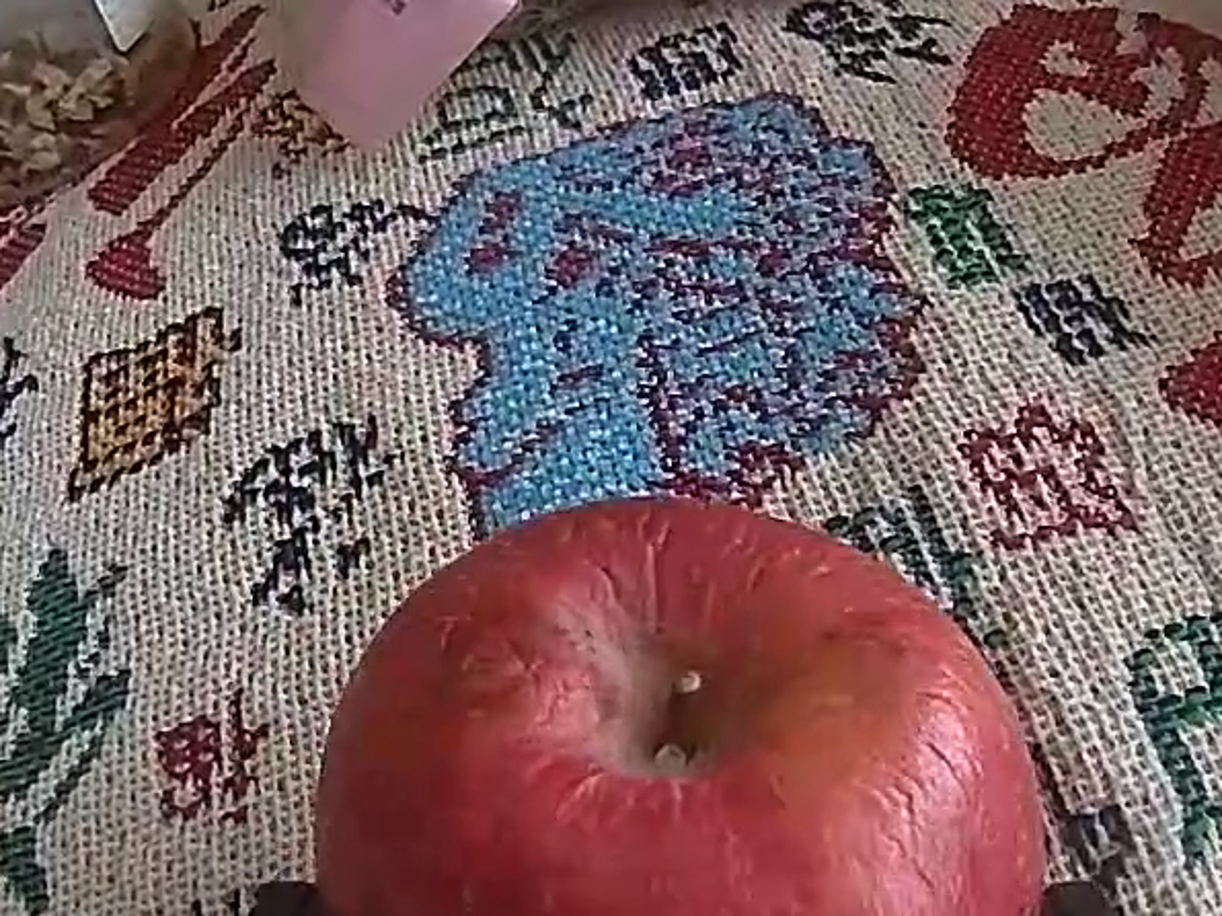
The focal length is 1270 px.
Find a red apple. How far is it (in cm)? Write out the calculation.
Location: (672, 802)
Opposite edges: (317, 862), (1042, 862)
Apparent size = 1042 - 317 = 725 px
Actual size ≈ 6.1 cm
Distance = focal length · actual size / apparent size = 1270 · 6.1 / 725 = 10.7 cm
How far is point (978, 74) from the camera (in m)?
0.235
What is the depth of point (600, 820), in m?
0.097
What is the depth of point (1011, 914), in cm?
10.0
